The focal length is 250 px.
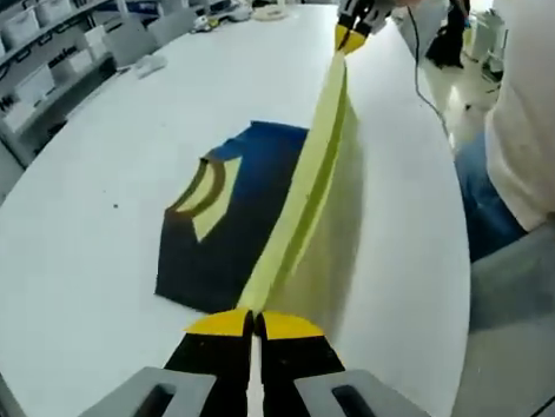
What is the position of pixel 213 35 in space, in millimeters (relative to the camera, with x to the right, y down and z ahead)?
(-297, -846, 987)

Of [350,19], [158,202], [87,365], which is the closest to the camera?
[87,365]

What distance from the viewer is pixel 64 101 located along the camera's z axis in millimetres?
1586

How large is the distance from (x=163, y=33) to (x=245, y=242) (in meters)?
1.420

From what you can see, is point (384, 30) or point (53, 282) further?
point (384, 30)

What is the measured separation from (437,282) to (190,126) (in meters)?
0.544

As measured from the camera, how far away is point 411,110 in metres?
0.489

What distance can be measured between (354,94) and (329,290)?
458 mm

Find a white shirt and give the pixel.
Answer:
(553,117)

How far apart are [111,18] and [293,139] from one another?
10.057ft

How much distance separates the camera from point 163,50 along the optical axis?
3.200ft

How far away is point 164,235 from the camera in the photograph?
0.344m

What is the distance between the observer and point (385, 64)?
0.648 m

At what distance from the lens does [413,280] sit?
0.919 ft

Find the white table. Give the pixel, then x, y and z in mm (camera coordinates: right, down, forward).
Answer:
(87, 235), at (-339, 52, 354)

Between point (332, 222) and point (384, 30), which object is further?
point (384, 30)

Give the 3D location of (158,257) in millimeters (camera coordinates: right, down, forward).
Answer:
(-168, 71, 323)

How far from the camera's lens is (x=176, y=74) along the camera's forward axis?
714 millimetres

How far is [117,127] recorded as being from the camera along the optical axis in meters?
0.556
